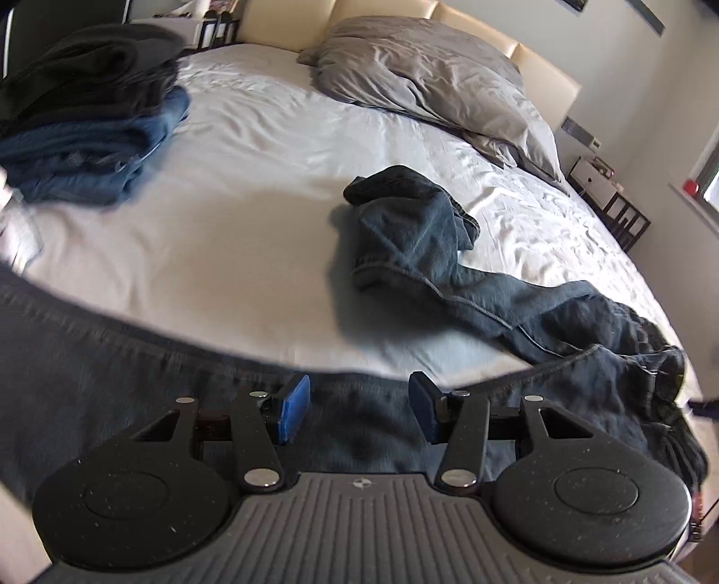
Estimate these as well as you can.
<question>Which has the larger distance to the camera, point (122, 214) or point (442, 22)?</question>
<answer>point (442, 22)</answer>
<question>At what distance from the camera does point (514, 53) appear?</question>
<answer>approx. 1259 millimeters</answer>
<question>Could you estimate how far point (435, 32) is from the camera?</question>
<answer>approx. 1034 millimeters</answer>
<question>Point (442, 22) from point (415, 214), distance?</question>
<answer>approx. 1582 millimeters</answer>
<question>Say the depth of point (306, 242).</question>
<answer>approx. 351 millimeters</answer>
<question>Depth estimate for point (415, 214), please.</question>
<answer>approx. 306 millimeters</answer>
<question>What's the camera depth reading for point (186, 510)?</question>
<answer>approx. 46 millimeters</answer>
